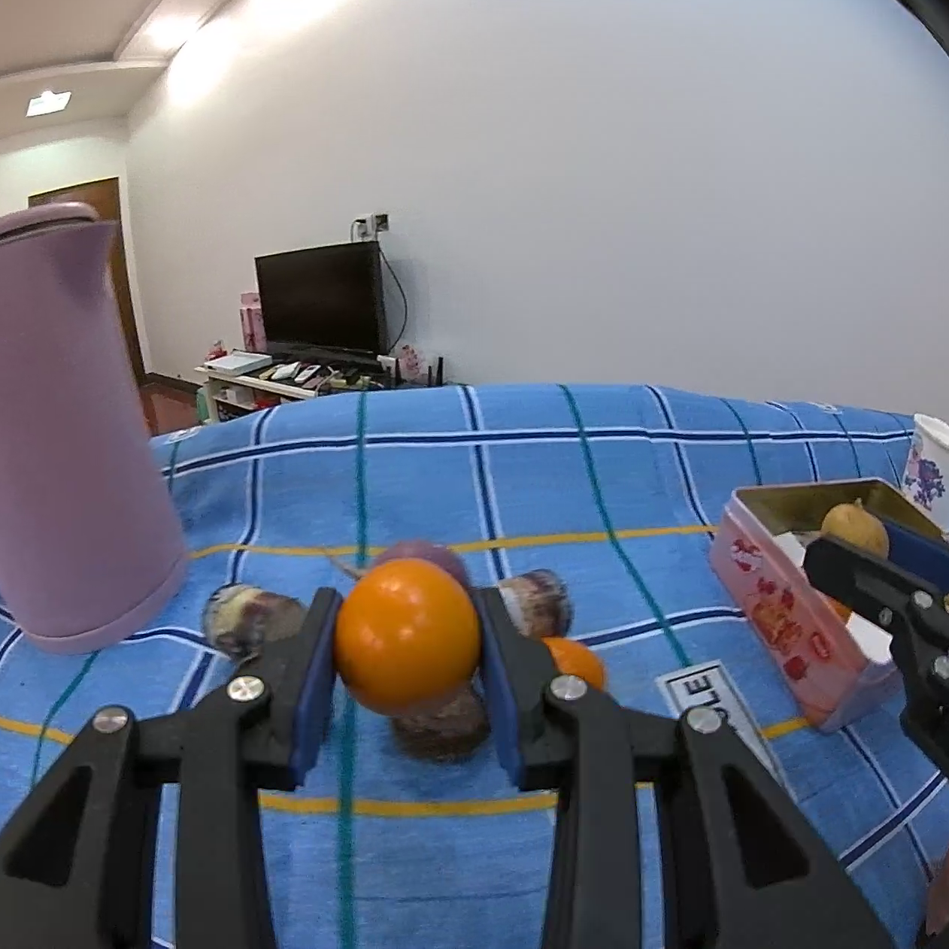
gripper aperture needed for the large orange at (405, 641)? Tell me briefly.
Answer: roughly 3.3 cm
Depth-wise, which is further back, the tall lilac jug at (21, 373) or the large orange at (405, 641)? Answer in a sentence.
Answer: It would be the tall lilac jug.
